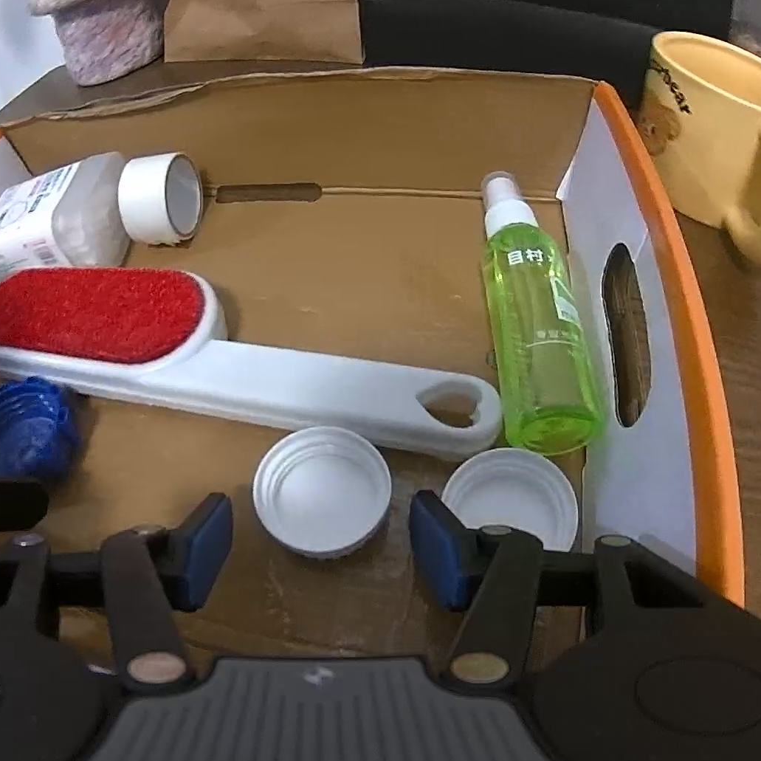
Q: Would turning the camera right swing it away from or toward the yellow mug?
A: toward
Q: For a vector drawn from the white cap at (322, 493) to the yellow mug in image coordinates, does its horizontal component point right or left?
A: right
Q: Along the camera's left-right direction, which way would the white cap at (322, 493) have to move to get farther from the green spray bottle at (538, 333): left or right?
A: left
